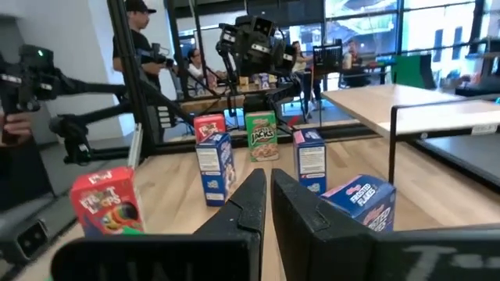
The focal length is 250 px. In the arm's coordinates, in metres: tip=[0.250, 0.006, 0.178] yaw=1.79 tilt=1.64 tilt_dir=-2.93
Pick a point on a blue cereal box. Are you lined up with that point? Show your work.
Blue cereal box: at (214, 149)
Where the gripper would land, going straight down: below the image
Error right in the image ≈ -0.080 m
Error up in the image ≈ 0.314 m
Image right, in the arm's axes = (cos(yaw), sin(yaw)) = (cos(1.79), sin(1.79)) = (-0.217, 0.976)
Image up, in the arm's axes = (-sin(yaw), cos(yaw)) = (-0.976, -0.217)
Move = error right × image right + error up × image up = -0.080 × (-0.217, 0.976) + 0.314 × (-0.976, -0.217) = (-0.289, -0.146) m
Target = tip + move = (0.250, 0.006) + (-0.289, -0.146) = (-0.039, -0.140) m
Length of the move = √((-0.289)² + (-0.146)²) = 0.324 m
Lined up (within 0.02 m)? 0.324 ≥ 0.02, so no
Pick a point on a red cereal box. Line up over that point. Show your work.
Red cereal box: at (105, 197)
Where the gripper would land, going straight down: below the image
Error right in the image ≈ -0.225 m
Error up in the image ≈ 0.214 m
Image right, in the arm's axes = (cos(yaw), sin(yaw)) = (cos(1.79), sin(1.79)) = (-0.217, 0.976)
Image up, in the arm's axes = (-sin(yaw), cos(yaw)) = (-0.976, -0.217)
Move = error right × image right + error up × image up = -0.225 × (-0.217, 0.976) + 0.214 × (-0.976, -0.217) = (-0.160, -0.266) m
Target = tip + move = (0.250, 0.006) + (-0.160, -0.266) = (0.090, -0.260) m
Length of the move = √((-0.160)² + (-0.266)²) = 0.310 m
Lined up already (within 0.02 m)? 0.310 ≥ 0.02, so no
